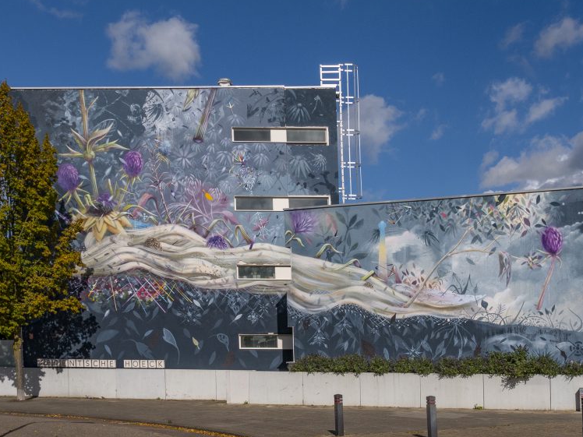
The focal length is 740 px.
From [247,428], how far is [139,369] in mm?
10937

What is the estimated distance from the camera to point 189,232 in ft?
106

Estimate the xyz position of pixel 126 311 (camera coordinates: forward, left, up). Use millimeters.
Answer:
(32208, 7036, -3969)

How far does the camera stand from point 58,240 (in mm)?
31255

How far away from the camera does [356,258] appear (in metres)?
27.1

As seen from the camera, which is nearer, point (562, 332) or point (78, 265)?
point (562, 332)

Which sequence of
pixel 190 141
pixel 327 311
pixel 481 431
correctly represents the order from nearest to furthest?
1. pixel 481 431
2. pixel 327 311
3. pixel 190 141

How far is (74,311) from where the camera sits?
103ft

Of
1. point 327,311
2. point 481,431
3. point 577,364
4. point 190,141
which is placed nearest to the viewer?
point 481,431

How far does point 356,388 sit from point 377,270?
4286mm

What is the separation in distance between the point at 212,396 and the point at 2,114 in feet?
43.7

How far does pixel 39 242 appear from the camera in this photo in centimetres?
2889

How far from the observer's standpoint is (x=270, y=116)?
32.8 m

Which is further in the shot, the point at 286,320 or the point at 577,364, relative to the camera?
the point at 286,320

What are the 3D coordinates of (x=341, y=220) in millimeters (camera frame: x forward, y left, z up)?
(27579, -1874, -87)

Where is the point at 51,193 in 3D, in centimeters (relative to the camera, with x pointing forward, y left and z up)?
(2966, 940, 98)

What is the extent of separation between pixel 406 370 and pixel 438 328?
1863 mm

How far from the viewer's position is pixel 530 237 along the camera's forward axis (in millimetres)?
24606

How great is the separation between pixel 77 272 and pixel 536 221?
18.9m

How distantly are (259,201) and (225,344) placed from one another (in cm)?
634

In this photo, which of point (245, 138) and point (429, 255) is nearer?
point (429, 255)

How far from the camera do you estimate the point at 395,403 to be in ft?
81.0

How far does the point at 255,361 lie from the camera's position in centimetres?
3168
